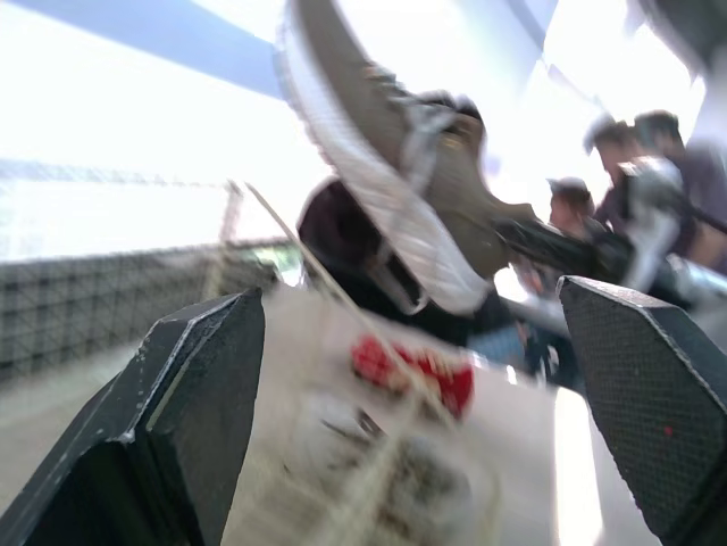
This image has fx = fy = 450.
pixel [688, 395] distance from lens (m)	0.062
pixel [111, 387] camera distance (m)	0.062
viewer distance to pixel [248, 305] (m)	0.090
